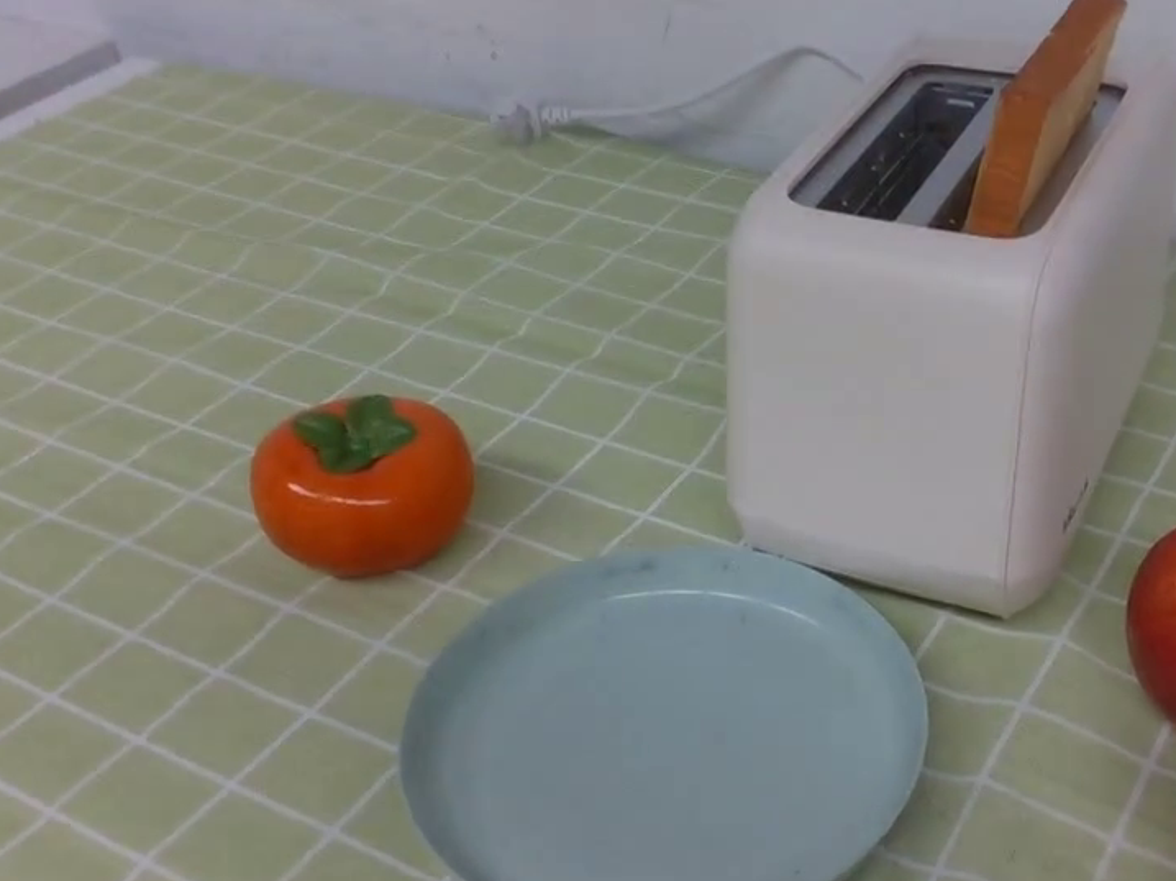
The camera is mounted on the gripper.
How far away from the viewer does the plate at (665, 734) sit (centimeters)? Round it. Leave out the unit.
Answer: 55
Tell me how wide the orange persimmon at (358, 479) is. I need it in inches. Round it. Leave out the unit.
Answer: 4
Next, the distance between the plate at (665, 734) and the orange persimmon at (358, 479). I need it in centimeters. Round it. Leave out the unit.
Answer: 17
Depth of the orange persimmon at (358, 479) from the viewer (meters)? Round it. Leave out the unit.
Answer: 0.61
